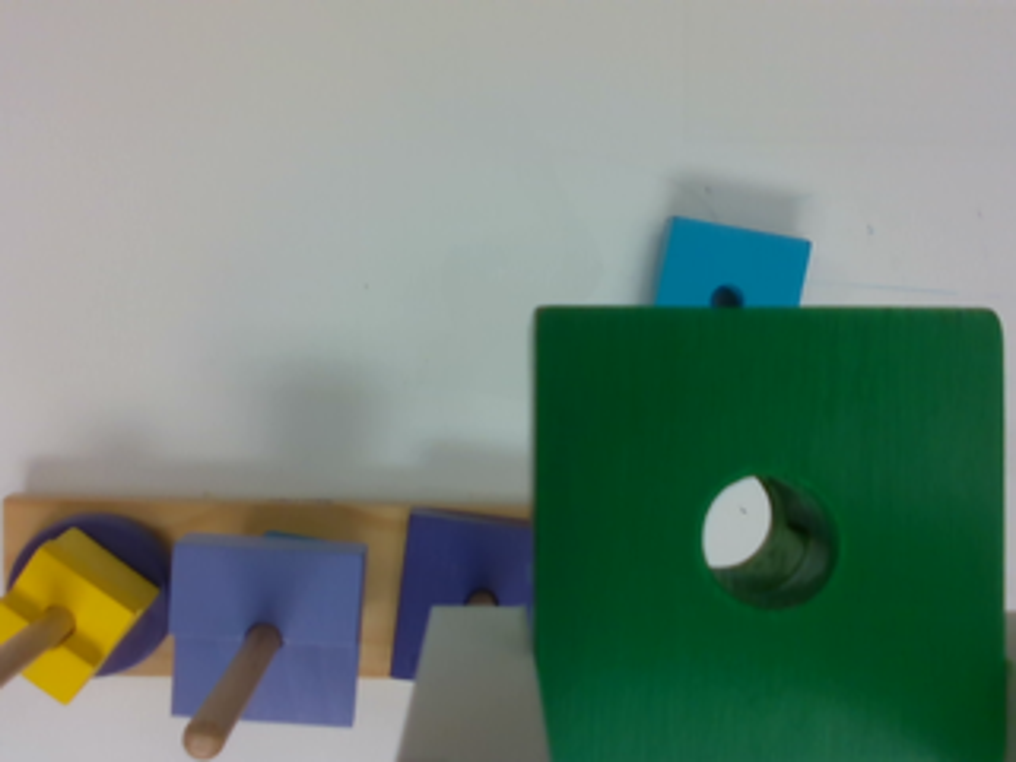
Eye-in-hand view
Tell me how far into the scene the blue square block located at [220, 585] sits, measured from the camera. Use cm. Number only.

40.2

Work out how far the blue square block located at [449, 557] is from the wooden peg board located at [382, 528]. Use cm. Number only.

3.7

